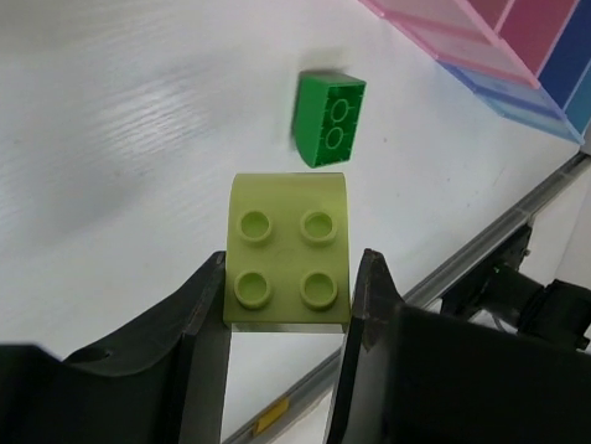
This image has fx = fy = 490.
As far as I can tell, the yellow-green brick at x=288, y=257 is five inches from the camera.
Out of the point at x=333, y=340 and the counter at x=71, y=97, the one further from the camera is the counter at x=71, y=97.
From where the picture was taken, the point at x=295, y=19 is about ten inches away.
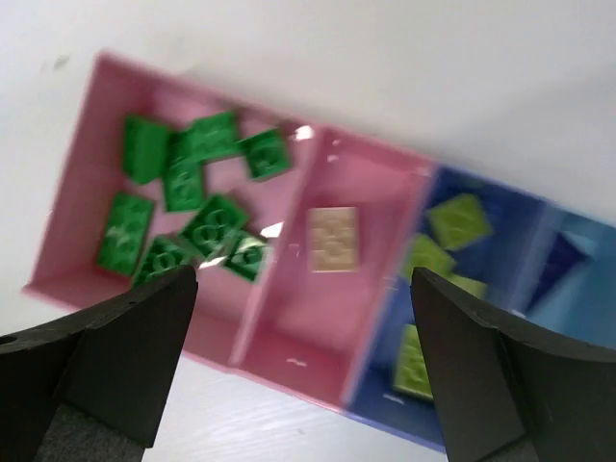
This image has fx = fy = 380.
As far as I can tell, the dark blue box at x=508, y=217 is ten inches from the camera.
From where the picture was taken, the flat dark blue lego at x=558, y=262 is about eleven inches away.
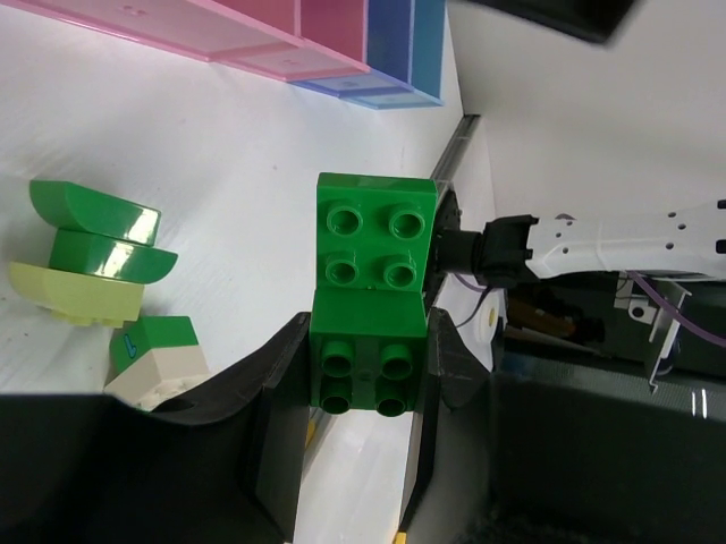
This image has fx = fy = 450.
As far as I can tell, the green brick at x=374, y=244 is five inches from the camera.
From where the picture was taken, the point at x=591, y=357 is about one hundred fifty-six inches away.
